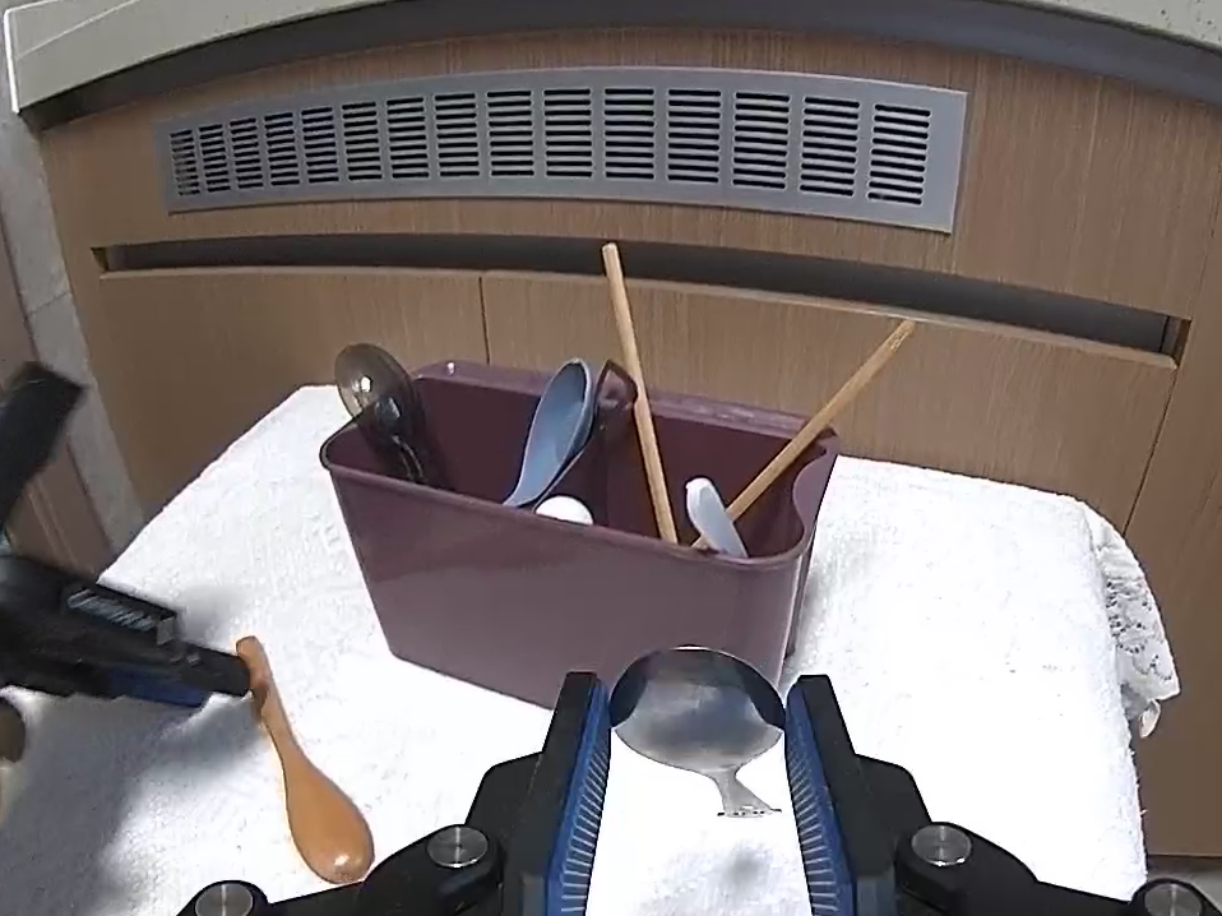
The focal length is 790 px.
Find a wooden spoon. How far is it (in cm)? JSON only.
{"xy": [333, 838], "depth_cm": 24.6}
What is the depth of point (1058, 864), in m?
0.248
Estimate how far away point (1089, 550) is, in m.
0.406
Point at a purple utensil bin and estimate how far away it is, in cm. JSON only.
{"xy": [496, 596], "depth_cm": 28.2}
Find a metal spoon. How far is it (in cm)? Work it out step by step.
Location: (702, 711)
Opposite edges: (680, 767), (752, 667)
Span in the image = √((752 − 680)² + (767 − 667)²) = 123 px
True span ≈ 2.2 cm
Depth = focal length × true span ÷ span in the image = 790 × 2.2 ÷ 123 = 14.1 cm
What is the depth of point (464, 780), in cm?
28.3
